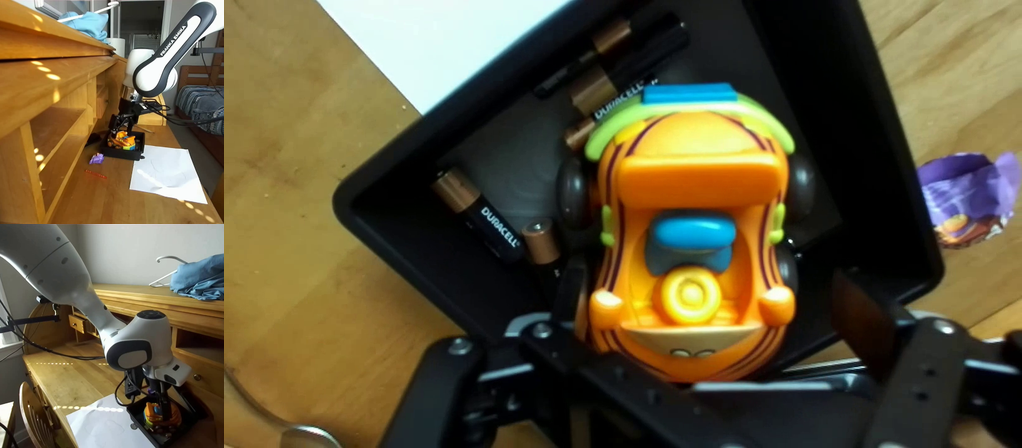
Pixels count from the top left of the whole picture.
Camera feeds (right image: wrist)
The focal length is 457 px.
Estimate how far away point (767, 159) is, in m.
0.130
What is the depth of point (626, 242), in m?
0.146
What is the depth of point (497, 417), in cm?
11.3
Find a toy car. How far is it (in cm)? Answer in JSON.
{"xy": [701, 181], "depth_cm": 13.2}
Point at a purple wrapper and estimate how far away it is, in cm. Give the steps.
Location: (968, 193)
Edges: (962, 152), (989, 238)
Size in pixels = √((989 - 962)² + (238 - 152)²) = 90 px
Real size ≈ 4.2 cm
Depth = focal length × real size / size in pixels = 457 × 4.2 / 90 = 21.3 cm
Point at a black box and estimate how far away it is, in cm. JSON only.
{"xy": [823, 75], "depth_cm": 16.7}
